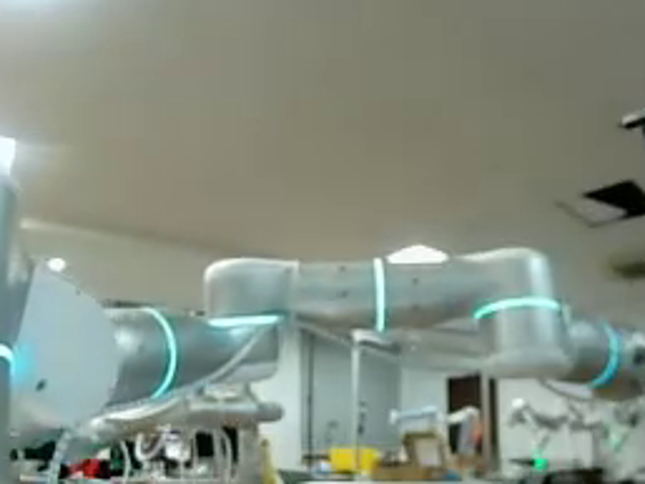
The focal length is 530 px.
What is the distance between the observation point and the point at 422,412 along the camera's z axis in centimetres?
478.9

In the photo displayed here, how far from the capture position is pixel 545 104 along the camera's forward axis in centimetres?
233.6

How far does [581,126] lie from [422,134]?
809mm

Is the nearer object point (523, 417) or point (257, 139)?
point (257, 139)

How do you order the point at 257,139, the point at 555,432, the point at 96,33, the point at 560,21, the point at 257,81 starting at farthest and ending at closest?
the point at 555,432, the point at 257,139, the point at 257,81, the point at 96,33, the point at 560,21

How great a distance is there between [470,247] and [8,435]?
4.068 meters

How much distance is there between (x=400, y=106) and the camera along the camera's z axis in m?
2.536

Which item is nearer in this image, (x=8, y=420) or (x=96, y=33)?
(x=8, y=420)

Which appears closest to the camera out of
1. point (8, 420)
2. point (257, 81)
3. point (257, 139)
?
point (8, 420)

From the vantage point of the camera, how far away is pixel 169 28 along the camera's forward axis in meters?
2.085

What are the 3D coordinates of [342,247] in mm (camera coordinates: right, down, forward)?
(158, 40, 4249)

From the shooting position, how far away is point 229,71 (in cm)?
235.8

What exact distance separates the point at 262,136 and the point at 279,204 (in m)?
0.829

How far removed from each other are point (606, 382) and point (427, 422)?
168.38 inches

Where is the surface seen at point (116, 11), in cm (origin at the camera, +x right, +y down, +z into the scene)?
(-85.8, -100.1, 194.7)

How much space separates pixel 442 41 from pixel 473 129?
67.9 cm

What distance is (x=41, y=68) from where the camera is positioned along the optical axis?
222.3 centimetres

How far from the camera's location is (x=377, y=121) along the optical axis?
2.676 m

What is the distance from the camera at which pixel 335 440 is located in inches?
190.22

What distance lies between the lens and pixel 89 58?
2.206 metres

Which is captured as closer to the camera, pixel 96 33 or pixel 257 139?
pixel 96 33

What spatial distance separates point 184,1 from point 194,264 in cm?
285.4

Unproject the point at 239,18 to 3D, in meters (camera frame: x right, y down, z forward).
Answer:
(-0.361, -0.934, 2.044)
